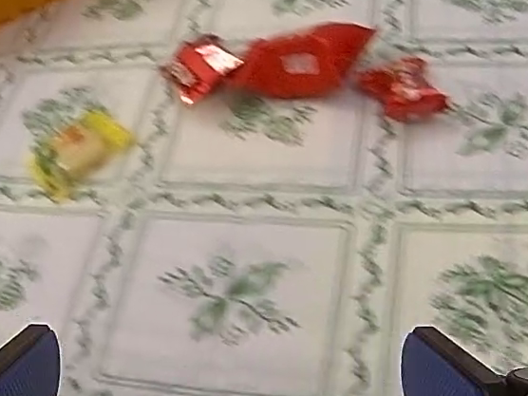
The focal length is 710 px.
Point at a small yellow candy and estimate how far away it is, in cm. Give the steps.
Location: (77, 153)
Edges: (37, 183), (115, 118)
Span in the image = sqrt((115 - 37)**2 + (183 - 118)**2) = 102 px
Physical span ~ 4.6 cm
Depth = focal length * physical span / span in the image = 710 * 4.6 / 102 = 32.0 cm
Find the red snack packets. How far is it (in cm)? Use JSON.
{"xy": [299, 67], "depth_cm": 29.9}
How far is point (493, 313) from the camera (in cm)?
22.6
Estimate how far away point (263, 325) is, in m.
0.24
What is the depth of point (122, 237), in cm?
28.3
